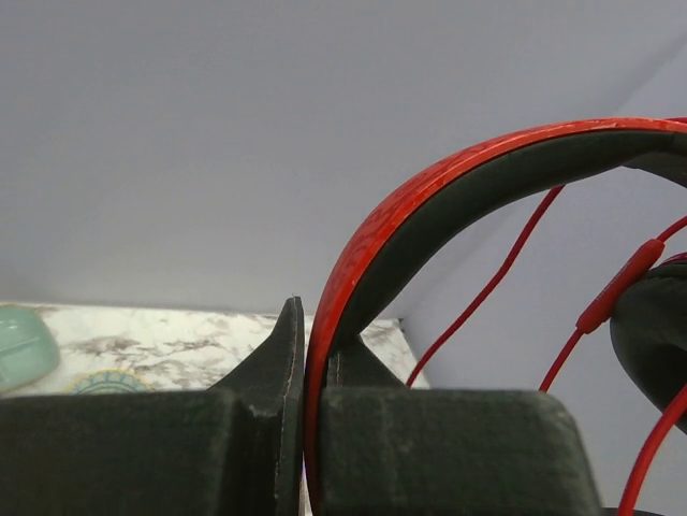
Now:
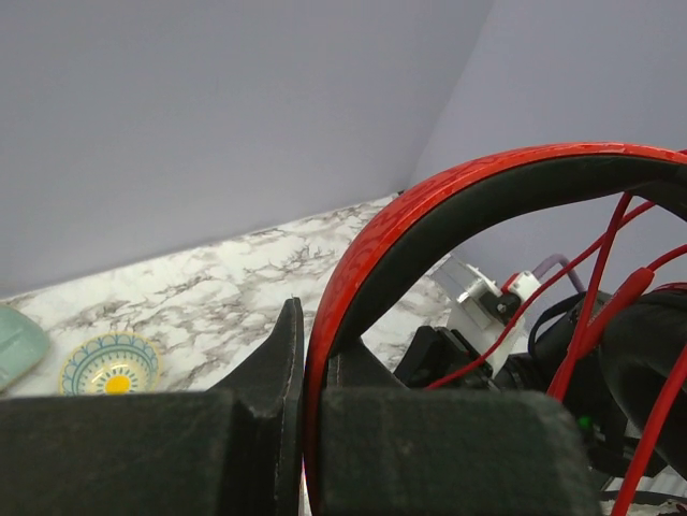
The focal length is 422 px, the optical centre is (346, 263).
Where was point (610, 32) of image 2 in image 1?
[611, 256]
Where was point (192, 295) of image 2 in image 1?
[197, 356]
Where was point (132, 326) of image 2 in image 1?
[135, 368]
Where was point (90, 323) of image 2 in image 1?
[99, 352]
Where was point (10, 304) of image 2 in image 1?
[35, 311]
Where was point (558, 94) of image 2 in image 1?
[560, 287]
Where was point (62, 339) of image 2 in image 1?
[70, 360]
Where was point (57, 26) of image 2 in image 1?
[205, 121]
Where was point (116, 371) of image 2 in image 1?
hidden
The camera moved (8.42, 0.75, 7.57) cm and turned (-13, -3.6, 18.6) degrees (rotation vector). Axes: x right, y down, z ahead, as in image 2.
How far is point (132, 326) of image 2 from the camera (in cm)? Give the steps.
In image 1: (135, 368)
Lens distortion: small
With the camera's turn undone = (135, 368) rotated by (13, 3.6, -18.6) degrees = (201, 323)
Disparity in x = 201 - 132 = 69 px
Pixels from centre = 201 - 346 = -145 px
Depth = (focal length * move right - pixels from centre * move ahead) / disparity = (422 * 8.42 - (-145) * 7.57) / 69 = (3553.24 - (-1097.65)) / 69 = 4650.89 / 69 = 67.4 cm
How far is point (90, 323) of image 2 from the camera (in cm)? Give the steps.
In image 1: (99, 352)
Lens distortion: small
With the camera's turn undone = (99, 352) rotated by (13, 3.6, -18.6) degrees = (165, 320)
Disparity in x = 165 - 90 = 75 px
Pixels from centre = 165 - 346 = -181 px
Depth = (focal length * move right - pixels from centre * move ahead) / disparity = (422 * 8.42 - (-181) * 7.57) / 75 = (3553.24 - (-1370.17)) / 75 = 4923.41 / 75 = 65.6 cm
